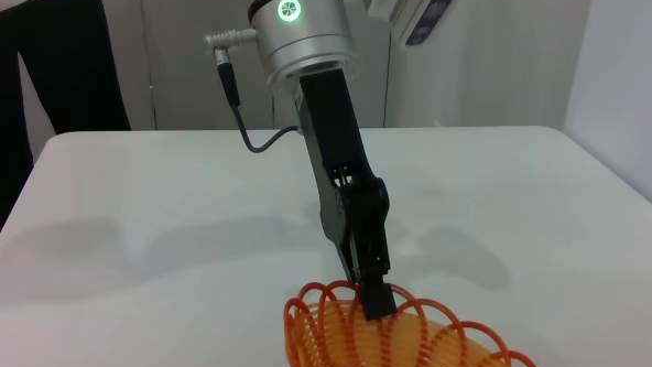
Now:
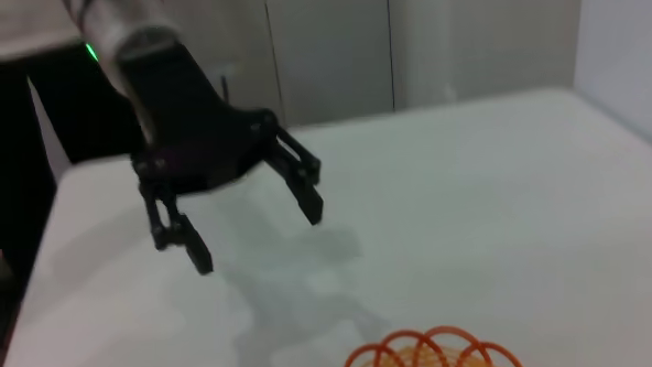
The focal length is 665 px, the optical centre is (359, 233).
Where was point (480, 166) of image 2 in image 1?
[458, 184]
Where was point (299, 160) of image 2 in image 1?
moved
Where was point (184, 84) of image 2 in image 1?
moved
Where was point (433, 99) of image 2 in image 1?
[419, 122]
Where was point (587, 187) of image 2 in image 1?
[559, 217]
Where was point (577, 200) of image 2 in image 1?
[548, 227]
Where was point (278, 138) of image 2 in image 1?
moved
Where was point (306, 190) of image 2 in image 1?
moved
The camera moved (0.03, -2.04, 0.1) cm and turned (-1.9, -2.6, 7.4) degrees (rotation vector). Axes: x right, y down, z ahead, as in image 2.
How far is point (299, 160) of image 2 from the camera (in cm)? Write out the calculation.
Same point in image 1: it moved, so can't triangulate
Depth by eye: about 37.0 cm
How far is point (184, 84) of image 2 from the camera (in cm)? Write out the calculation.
Same point in image 1: it moved, so can't triangulate
Depth by eye: about 37.1 cm
